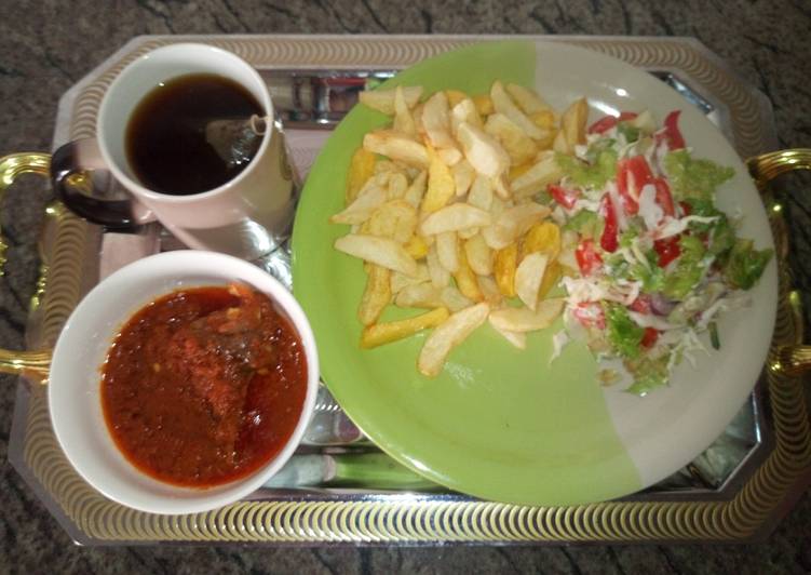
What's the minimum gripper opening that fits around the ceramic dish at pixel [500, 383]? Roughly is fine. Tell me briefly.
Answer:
About 255 millimetres, judging by the image.
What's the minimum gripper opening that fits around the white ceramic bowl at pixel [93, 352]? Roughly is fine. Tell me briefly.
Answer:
About 125 millimetres, judging by the image.
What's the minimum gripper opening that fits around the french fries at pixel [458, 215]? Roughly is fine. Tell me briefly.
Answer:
About 126 millimetres, judging by the image.
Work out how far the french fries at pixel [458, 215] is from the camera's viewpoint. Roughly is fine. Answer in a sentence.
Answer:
The french fries at pixel [458, 215] sit about 495 millimetres away.
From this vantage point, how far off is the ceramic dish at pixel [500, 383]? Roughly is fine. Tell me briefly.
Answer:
508 millimetres.
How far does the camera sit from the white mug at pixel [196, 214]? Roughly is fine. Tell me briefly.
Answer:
Around 457 millimetres.
